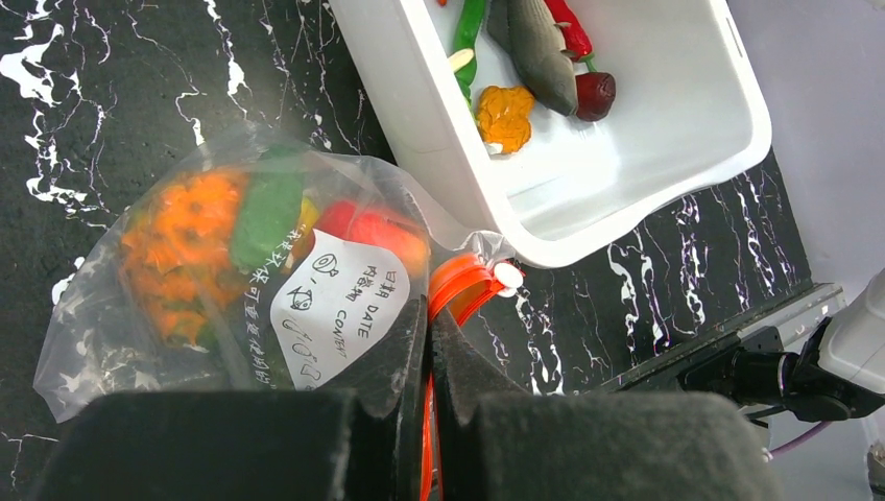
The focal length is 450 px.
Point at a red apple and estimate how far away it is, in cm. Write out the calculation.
Location: (594, 82)
Edges: (595, 72), (595, 120)
Span in pixels = 120 - 72 = 48 px
Physical span ≈ 4.7 cm
Depth = focal length * physical span / span in pixels = 450 * 4.7 / 48 = 44.1 cm
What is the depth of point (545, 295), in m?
0.442
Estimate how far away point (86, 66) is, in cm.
30.3
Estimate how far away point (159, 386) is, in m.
0.291
